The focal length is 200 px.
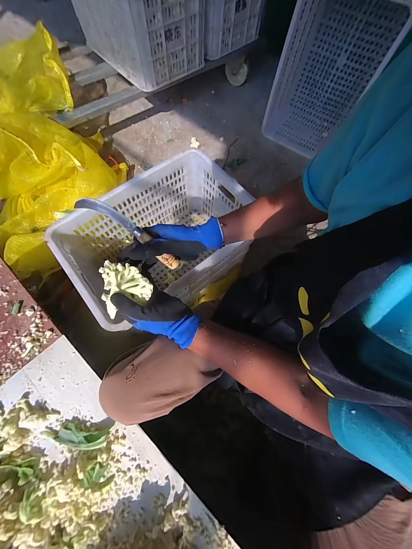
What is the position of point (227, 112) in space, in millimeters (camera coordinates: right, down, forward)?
(119, -889, 1118)

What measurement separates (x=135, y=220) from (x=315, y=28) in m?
1.042

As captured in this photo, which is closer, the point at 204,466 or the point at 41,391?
the point at 41,391

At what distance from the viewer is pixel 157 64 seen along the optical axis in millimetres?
807

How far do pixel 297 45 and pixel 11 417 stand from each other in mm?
1419

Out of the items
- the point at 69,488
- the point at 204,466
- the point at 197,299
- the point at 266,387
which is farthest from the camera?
the point at 197,299

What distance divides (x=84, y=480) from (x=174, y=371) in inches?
8.39

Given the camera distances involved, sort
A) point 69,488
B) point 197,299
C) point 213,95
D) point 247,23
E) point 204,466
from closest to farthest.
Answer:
point 69,488 < point 204,466 < point 197,299 < point 247,23 < point 213,95

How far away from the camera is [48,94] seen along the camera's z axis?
0.809 metres

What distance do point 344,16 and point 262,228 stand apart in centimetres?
109.3

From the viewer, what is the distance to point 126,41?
0.706 meters

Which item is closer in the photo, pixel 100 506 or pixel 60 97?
pixel 100 506

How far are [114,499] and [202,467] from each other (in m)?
0.339

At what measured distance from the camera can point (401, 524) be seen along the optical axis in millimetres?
263

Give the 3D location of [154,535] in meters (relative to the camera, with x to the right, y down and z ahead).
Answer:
(-0.075, 0.377, 0.294)

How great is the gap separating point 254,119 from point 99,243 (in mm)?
1025

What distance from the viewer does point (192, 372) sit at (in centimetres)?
32.5

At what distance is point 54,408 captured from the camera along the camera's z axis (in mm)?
353

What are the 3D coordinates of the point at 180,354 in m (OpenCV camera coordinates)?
(-0.042, 0.129, 0.330)

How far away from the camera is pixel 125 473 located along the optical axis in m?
0.326

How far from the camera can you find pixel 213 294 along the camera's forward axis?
2.544 ft

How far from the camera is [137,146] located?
3.523 ft

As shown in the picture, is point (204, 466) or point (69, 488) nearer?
point (69, 488)
